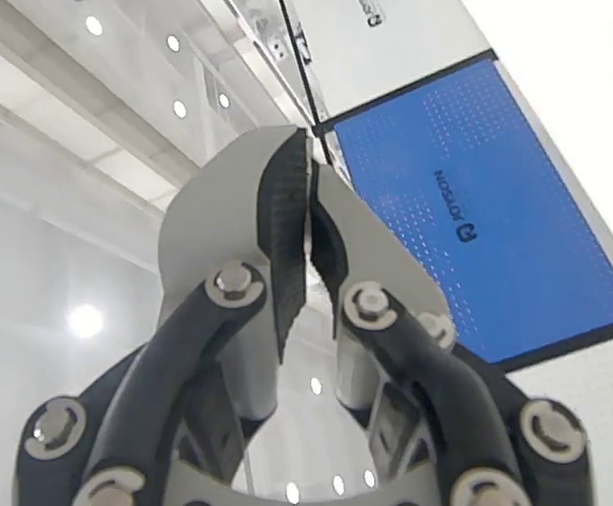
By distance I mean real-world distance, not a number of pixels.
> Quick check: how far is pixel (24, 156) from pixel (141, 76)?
1540 mm
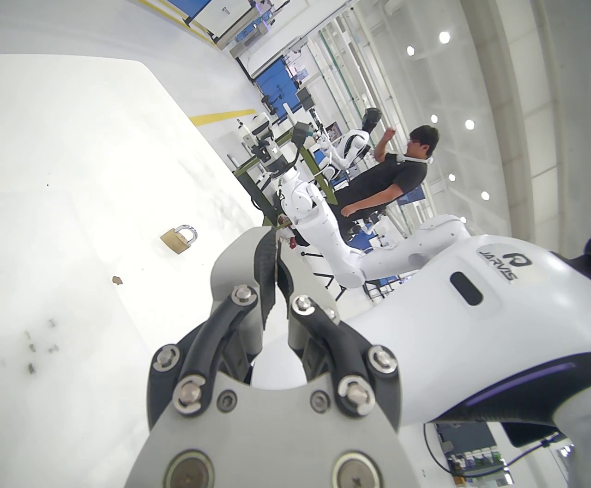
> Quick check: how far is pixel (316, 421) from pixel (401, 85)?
6347 mm
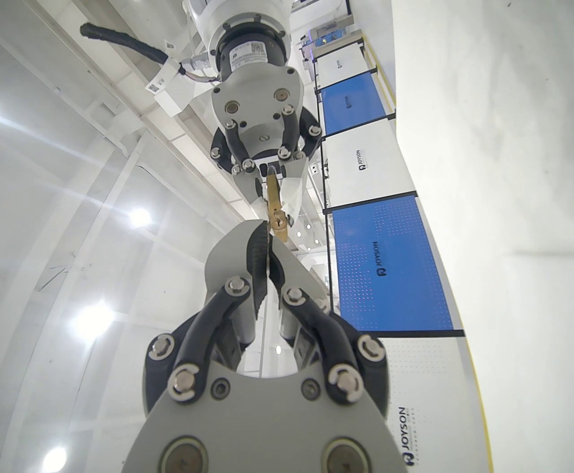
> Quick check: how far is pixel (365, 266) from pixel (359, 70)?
3902 mm
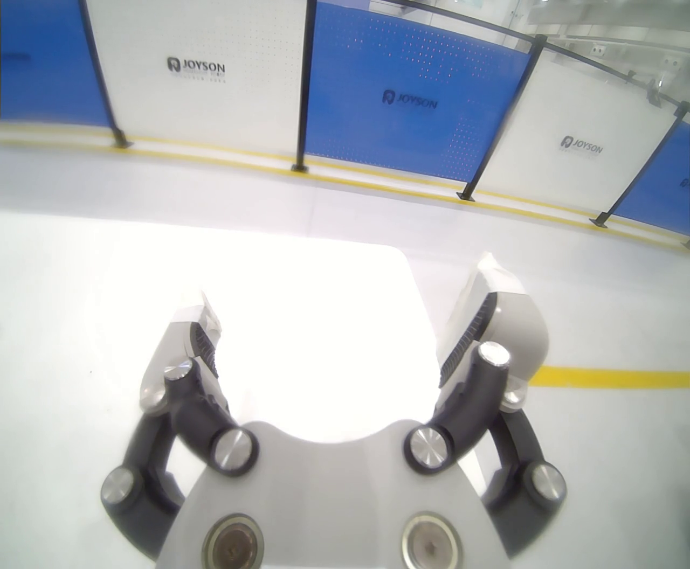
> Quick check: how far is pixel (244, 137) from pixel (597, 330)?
2712 mm
